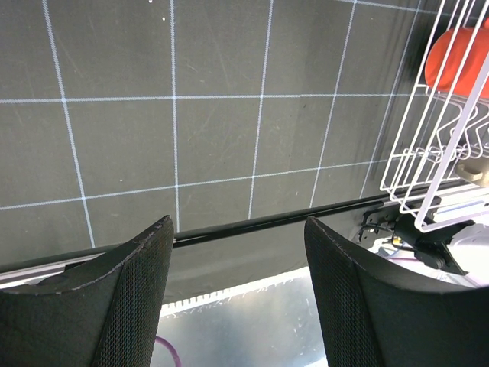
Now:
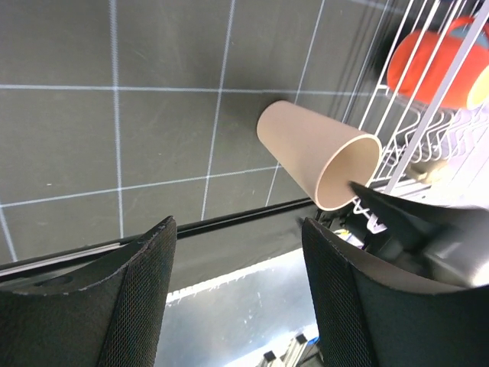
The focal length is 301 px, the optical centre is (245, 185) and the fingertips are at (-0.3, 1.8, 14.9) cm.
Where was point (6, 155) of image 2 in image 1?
[91, 155]
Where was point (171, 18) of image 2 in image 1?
[218, 36]
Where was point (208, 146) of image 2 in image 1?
[253, 148]
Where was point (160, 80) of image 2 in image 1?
[209, 89]
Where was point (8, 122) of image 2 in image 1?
[94, 128]
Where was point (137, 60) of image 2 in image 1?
[190, 73]
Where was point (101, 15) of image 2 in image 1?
[163, 39]
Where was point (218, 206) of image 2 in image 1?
[264, 206]
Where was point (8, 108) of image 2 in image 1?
[94, 117]
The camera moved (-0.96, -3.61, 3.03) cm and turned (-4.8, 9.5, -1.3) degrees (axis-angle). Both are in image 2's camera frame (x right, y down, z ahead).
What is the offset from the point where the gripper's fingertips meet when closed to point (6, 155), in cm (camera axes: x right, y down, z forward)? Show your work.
In image 1: (91, 155)
Lens distortion: small
Without the rotation = (91, 155) rotated by (4.8, -9.5, 1.3) degrees = (20, 120)
Parallax in y = 120 − 155 = -35 px
Pixels from centre = 120 − 185 = -65 px
Depth = (focal length × move down − pixels from centre × move ahead) / parallax = (301 × (-3.61) − (-65) × 3.03) / (-35) = (-1086.61 − (-196.95)) / (-35) = -889.66 / (-35) = 25.4 cm
Right of the camera ≈ -20.4 cm
Down from the camera ≈ -2.6 cm
From the fingertips = (right, down, depth) − fingertips = (-20.4, -2.6, 25.4) − (-0.3, 1.8, 14.9) = (-20.1, -4.4, 10.5) cm
Between the fingers? no
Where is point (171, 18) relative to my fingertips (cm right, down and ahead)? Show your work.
In image 1: (218, 36)
Lens distortion: small
Without the rotation = (218, 36) rotated by (4.8, -9.5, 1.3) degrees = (168, -3)
Parallax in y = -3 − 18 = -21 px
Pixels from centre = -3 − 185 = -188 px
Depth = (focal length × move down − pixels from centre × move ahead) / parallax = (301 × (-3.61) − (-188) × 3.03) / (-21) = (-1086.61 − (-569.64)) / (-21) = -516.97 / (-21) = 24.6 cm
Right of the camera ≈ -6.2 cm
Down from the camera ≈ -13.8 cm
From the fingertips = (right, down, depth) − fingertips = (-6.2, -13.8, 24.6) − (-0.3, 1.8, 14.9) = (-5.9, -15.6, 9.7) cm
Between the fingers? no
